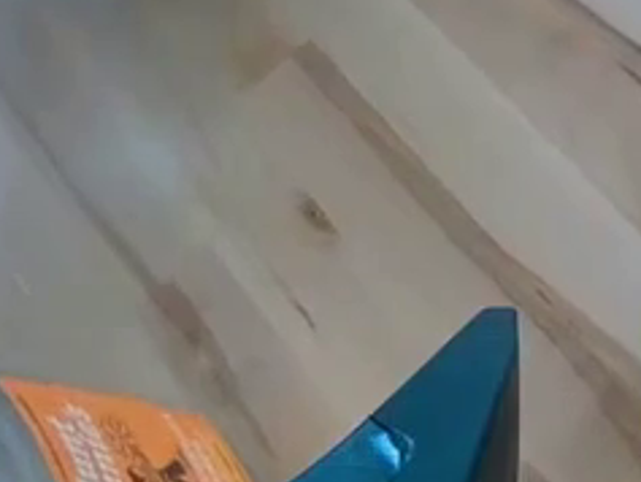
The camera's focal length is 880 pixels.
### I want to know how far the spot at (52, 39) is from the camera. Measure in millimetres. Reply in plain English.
From the viewpoint of this photo, the spot at (52, 39) is 452 mm away.

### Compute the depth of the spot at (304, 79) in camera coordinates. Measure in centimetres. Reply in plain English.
From the viewpoint of this photo, the spot at (304, 79) is 39.9 cm away.

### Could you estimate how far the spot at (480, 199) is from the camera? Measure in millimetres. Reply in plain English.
Looking through the camera, the spot at (480, 199) is about 354 mm away.

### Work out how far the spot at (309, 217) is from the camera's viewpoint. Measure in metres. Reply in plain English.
The depth of the spot at (309, 217) is 0.378 m.

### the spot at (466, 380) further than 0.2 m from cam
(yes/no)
no

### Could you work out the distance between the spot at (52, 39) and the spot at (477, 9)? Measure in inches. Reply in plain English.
Measured in 3D, the distance from the spot at (52, 39) to the spot at (477, 9) is 8.1 in.

